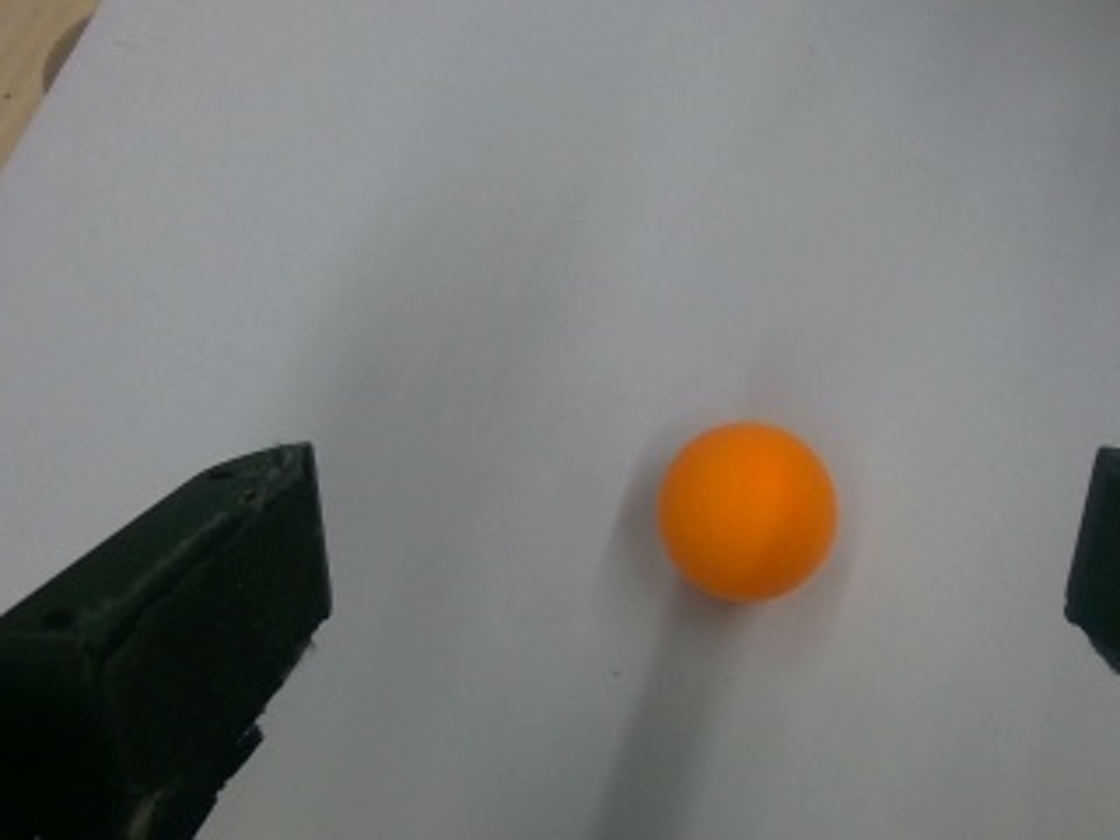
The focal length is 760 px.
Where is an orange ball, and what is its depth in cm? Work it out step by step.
Position in the image: (747, 488)
Edges: (659, 512), (834, 512)
Size in the image = 834 - 659 = 175 px
True size ≈ 3.7 cm
Depth = focal length * true size / size in the image = 760 * 3.7 / 175 = 16.1 cm
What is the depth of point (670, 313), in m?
0.21
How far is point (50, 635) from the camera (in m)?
0.05
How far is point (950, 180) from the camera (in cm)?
20.8
